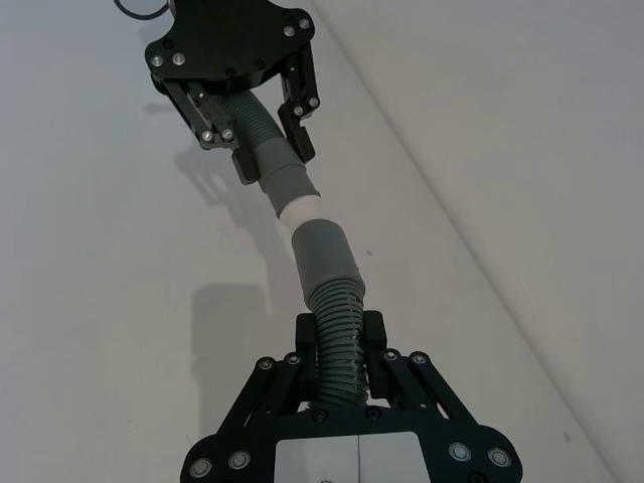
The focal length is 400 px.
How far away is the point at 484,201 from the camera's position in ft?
1.569

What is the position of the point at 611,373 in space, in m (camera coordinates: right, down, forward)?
(0.290, 0.134, 0.395)

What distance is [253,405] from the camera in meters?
0.129

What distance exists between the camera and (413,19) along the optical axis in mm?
507

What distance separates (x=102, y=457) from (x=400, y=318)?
240 millimetres

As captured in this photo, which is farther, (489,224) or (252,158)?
(489,224)

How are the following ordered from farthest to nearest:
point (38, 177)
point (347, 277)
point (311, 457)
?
1. point (38, 177)
2. point (347, 277)
3. point (311, 457)

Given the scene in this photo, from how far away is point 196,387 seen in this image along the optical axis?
25.1 cm

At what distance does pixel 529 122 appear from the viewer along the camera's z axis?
0.418 m

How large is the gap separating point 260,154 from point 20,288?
17.8 centimetres

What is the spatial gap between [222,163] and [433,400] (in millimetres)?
279

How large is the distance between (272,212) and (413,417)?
0.841 ft

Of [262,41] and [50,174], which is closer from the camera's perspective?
[262,41]

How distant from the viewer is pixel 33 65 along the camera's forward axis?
1.050ft

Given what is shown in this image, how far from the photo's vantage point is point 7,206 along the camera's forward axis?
26.1cm

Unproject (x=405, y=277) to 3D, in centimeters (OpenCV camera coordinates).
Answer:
(7.8, 3.4, 37.9)

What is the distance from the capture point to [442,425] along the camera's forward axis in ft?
0.358

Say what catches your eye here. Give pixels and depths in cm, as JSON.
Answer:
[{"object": "stub", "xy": [298, 207], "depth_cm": 17.8}, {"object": "cuff", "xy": [324, 256], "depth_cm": 16.7}]
